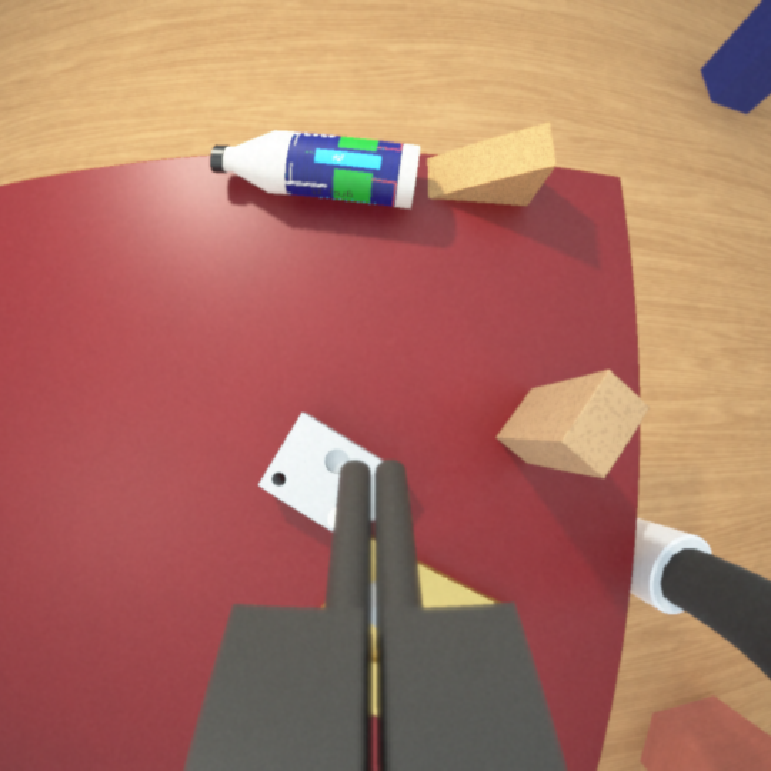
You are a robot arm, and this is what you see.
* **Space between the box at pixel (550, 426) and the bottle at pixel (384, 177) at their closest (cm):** 20.9
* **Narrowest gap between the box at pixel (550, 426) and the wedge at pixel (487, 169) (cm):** 19.4
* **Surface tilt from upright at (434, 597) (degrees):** 90
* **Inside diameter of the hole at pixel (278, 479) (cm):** 1.3
